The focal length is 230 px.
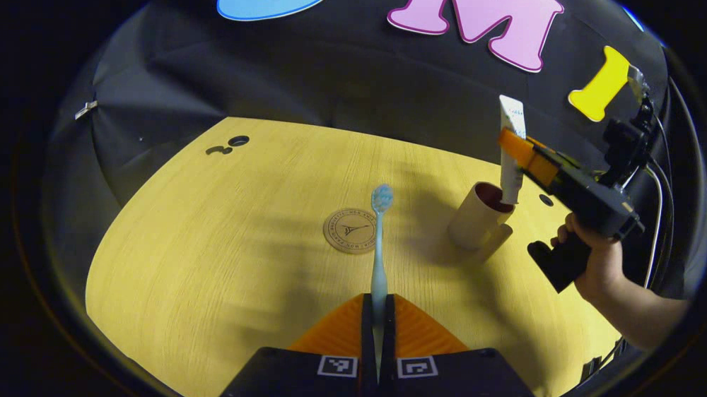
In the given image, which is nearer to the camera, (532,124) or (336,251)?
(336,251)

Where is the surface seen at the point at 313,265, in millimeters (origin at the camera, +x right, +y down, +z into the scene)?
(-54, 99, 285)

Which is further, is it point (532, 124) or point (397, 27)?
point (532, 124)

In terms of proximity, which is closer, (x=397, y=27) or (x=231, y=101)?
(x=397, y=27)

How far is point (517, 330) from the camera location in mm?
211

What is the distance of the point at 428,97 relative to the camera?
0.44m

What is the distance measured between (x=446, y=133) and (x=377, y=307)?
0.52m

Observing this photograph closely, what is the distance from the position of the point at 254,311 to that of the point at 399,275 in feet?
0.65

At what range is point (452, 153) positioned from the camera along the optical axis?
58.7 cm

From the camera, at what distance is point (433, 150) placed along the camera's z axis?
0.58m

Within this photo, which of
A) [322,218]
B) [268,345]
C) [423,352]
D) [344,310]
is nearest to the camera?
[423,352]

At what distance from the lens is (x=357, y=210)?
0.37 meters

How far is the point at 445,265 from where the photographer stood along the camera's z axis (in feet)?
1.00

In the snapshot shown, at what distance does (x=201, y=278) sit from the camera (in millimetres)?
234

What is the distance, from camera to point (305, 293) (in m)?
0.25

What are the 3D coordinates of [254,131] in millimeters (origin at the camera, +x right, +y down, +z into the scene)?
(-263, -198, 533)

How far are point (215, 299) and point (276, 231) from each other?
14.5 centimetres

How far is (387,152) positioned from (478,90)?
10.99 inches

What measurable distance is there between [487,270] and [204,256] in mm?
429

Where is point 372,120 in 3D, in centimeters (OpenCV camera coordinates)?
(4.3, -21.5, 51.8)

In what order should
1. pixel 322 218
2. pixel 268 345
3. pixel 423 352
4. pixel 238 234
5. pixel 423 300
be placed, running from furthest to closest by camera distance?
1. pixel 322 218
2. pixel 238 234
3. pixel 423 300
4. pixel 268 345
5. pixel 423 352

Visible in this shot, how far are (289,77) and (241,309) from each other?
50.2cm

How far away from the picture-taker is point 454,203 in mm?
423
